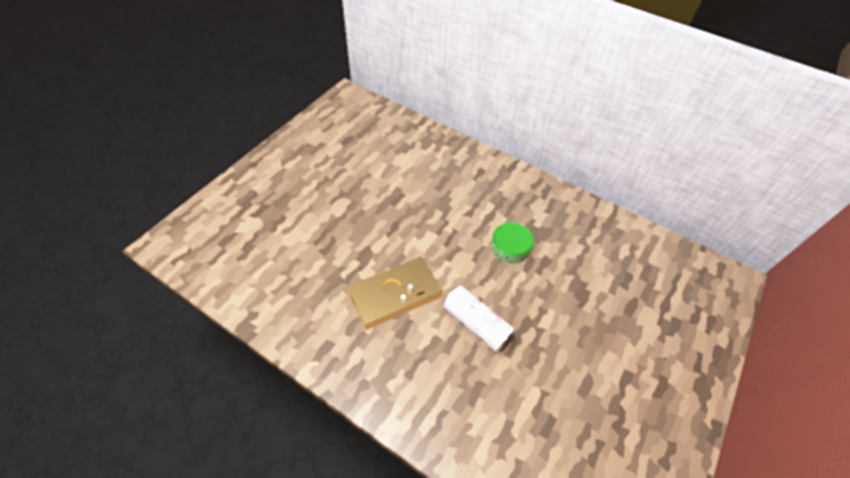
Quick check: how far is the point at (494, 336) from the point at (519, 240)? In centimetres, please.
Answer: 22.5 cm.
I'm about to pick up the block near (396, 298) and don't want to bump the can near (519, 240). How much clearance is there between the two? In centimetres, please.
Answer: 14.2 cm.
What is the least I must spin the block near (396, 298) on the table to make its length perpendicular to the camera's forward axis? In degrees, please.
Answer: 27°.
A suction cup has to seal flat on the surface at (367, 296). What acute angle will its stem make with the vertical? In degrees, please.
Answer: 0°.
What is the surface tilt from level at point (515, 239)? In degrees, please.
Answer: 0°.
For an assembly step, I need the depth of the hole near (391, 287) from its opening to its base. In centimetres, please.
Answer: 1.0 cm.
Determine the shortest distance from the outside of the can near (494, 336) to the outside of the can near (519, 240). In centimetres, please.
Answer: 11.6 cm.
